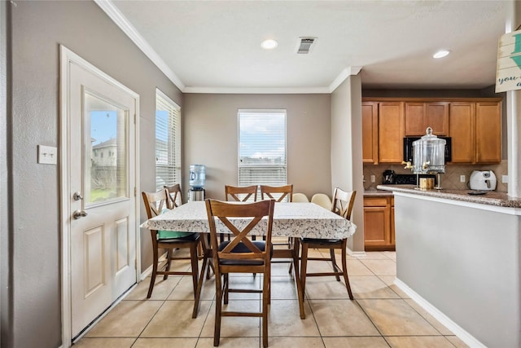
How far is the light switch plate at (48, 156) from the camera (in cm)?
147.6
